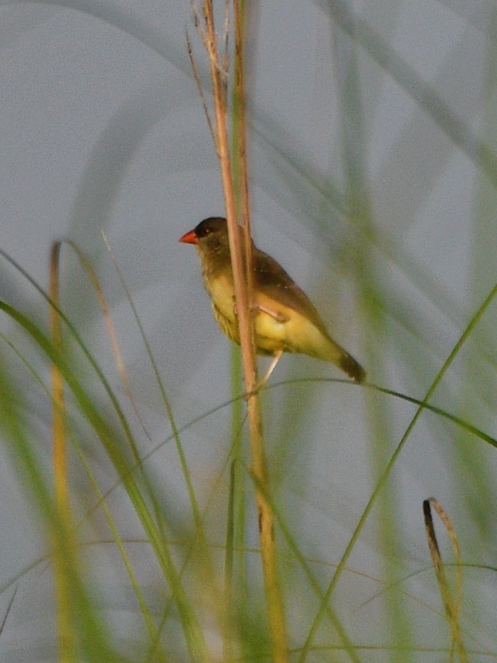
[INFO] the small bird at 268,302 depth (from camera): 62.5 cm
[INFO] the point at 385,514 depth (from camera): 33.6 cm
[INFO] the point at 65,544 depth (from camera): 33.3 cm
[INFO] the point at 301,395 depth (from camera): 35.4 cm
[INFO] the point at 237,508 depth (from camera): 35.2 cm
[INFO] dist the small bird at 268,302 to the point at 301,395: 27.2 cm
